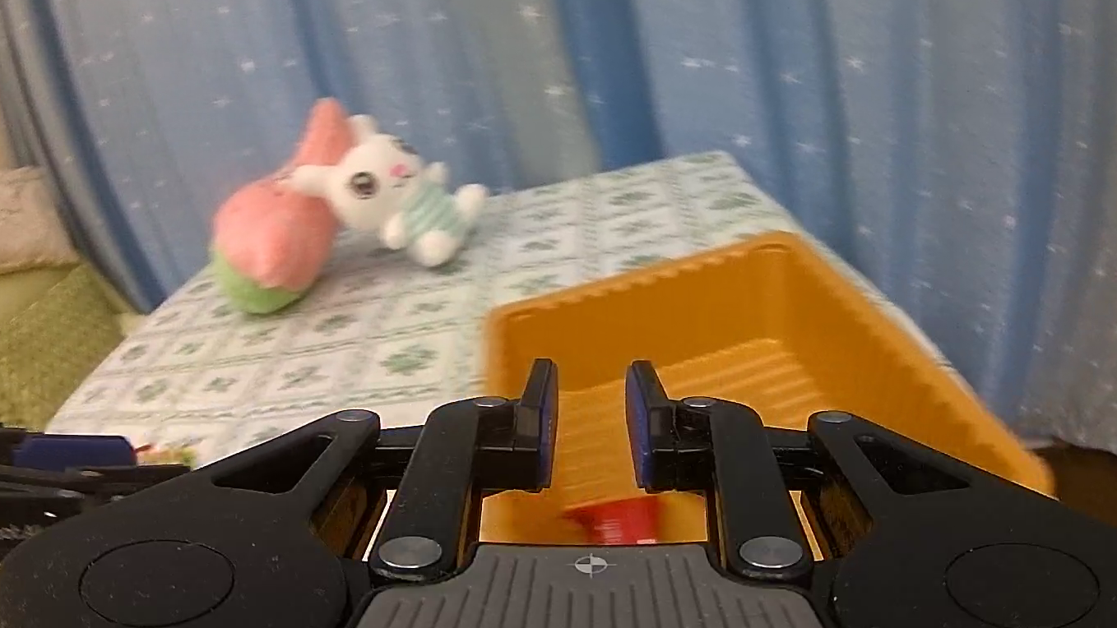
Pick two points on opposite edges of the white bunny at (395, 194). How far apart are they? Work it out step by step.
Real span ~ 15.3 cm
Opposite edges: (340, 160), (466, 237)
Span in pixels = sqrt((466 - 340)**2 + (237 - 160)**2) = 148 px
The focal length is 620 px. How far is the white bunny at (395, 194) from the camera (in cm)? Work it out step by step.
Distance = focal length * real span / span in pixels = 620 * 15.3 / 148 = 64.1 cm
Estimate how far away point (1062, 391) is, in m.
0.902
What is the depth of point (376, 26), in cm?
83.0
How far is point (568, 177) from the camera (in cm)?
80.0
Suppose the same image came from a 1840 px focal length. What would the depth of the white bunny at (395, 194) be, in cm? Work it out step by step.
Distance = focal length * real span / span in pixels = 1840 * 15.3 / 148 = 190.2 cm
